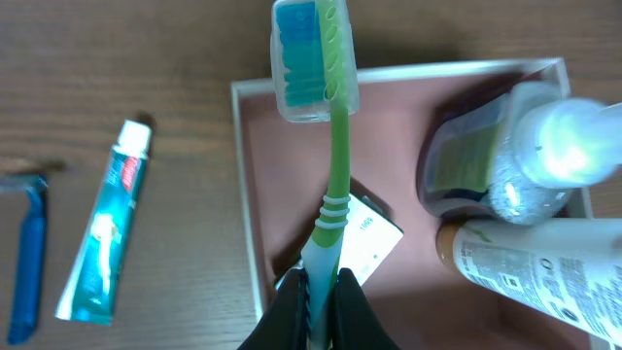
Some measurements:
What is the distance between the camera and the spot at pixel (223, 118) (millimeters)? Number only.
246
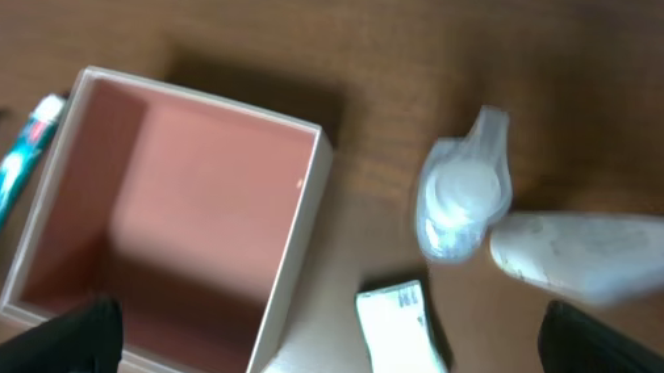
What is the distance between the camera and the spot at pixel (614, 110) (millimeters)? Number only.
354
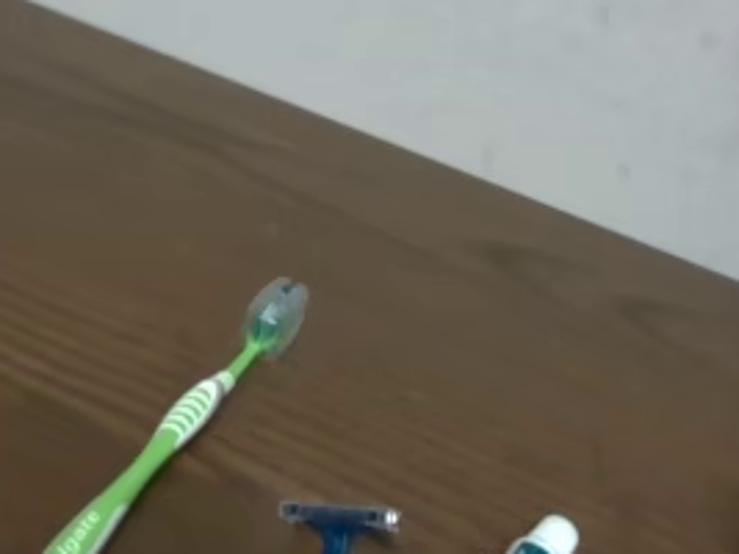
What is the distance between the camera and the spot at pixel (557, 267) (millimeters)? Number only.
549
